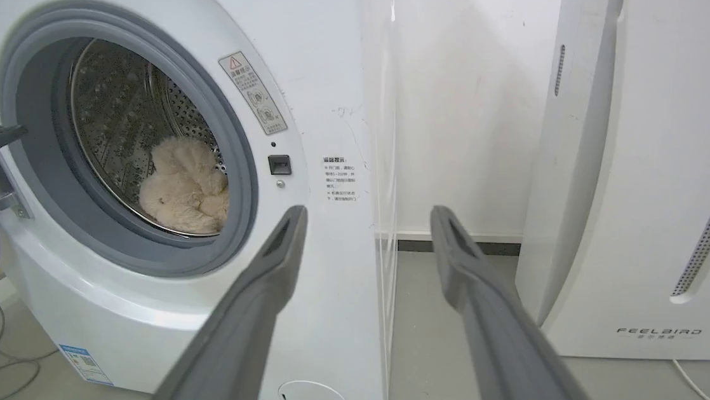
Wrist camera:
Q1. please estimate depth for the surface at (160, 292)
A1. 46.4 cm

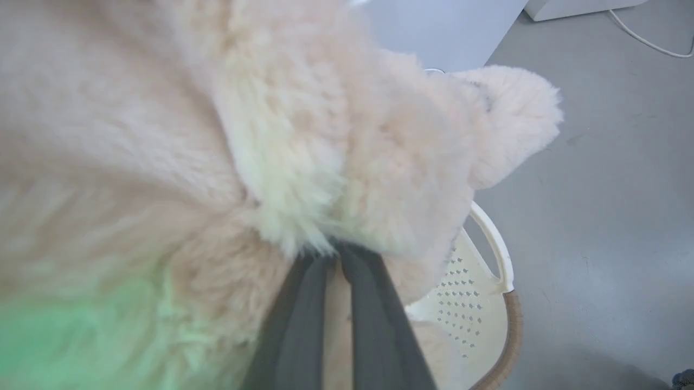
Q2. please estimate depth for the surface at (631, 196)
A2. 44.4 cm

